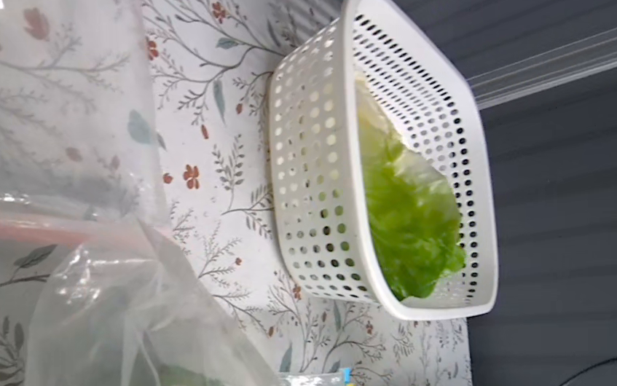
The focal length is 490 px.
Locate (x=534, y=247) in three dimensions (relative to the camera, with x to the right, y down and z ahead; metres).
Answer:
(0.320, 0.084, 0.824)

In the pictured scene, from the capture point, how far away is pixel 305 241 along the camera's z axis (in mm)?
375

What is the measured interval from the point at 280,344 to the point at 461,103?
1.211 ft

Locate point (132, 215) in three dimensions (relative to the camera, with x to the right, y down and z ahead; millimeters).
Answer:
(-104, 12, 276)

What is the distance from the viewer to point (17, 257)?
208mm

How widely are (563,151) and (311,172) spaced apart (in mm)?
589

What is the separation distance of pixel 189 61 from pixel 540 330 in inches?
26.19

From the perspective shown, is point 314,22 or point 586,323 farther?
point 586,323

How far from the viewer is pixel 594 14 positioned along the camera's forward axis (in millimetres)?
777

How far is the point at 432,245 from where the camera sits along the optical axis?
38.4 cm

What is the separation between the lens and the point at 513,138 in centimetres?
87.9

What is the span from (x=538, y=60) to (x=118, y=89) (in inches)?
28.63

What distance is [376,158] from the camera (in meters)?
0.396

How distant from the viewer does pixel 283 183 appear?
0.390 meters

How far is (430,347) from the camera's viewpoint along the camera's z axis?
2.165ft

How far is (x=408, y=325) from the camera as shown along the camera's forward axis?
24.12 inches

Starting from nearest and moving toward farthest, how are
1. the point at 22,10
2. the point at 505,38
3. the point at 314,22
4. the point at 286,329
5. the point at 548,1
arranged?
1. the point at 22,10
2. the point at 286,329
3. the point at 314,22
4. the point at 548,1
5. the point at 505,38

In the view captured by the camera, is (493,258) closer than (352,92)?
No

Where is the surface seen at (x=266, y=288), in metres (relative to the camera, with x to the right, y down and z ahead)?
(-0.034, 0.070, 0.380)

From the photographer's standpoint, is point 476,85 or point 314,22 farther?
point 476,85

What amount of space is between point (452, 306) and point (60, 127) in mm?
384

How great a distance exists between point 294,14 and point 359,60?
72 millimetres

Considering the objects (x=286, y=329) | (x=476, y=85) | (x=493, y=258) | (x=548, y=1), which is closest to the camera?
(x=286, y=329)
